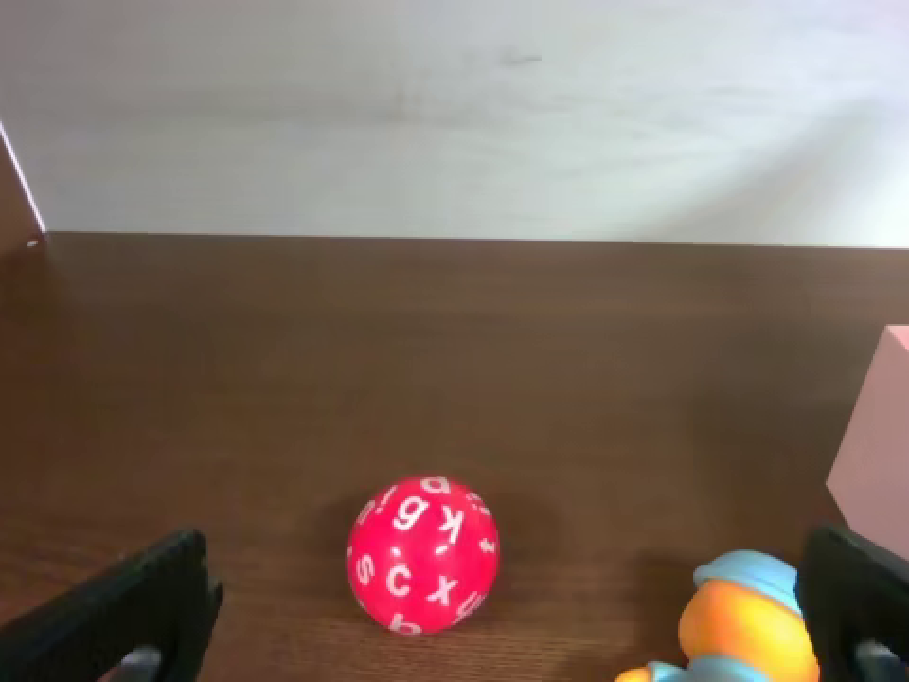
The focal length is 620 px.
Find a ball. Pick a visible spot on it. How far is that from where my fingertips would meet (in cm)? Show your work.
Where the fingertips would meet: pixel (506, 560), depth ≈ 9.5 cm
Ball: pixel (425, 537), depth ≈ 22.9 cm
Ahead = object depth − fingertip depth = 22.9 − 9.5 = 13.4 cm
Right of the fingertips ≈ -3.2 cm
Down from the fingertips ≈ 3.9 cm
Total distance = √(ahead² + right² + down²) = √(13.4² + (-3.2)² + 3.9²) = 14.3 cm
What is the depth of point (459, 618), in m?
0.243
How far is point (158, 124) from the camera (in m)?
0.588
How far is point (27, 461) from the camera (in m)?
0.354
